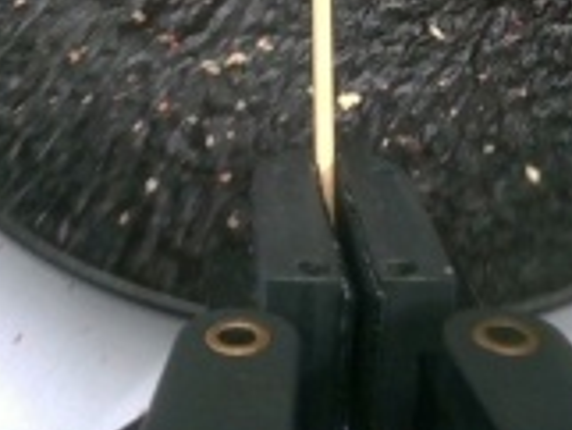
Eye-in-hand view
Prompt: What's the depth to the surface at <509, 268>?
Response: ~13.5 centimeters

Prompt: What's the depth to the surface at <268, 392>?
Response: ~6.5 centimeters

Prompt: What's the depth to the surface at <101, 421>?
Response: ~14.1 centimeters

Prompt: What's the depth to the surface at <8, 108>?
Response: ~14.5 centimeters

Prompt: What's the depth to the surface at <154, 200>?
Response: ~14.0 centimeters

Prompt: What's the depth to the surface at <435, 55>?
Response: ~16.5 centimeters

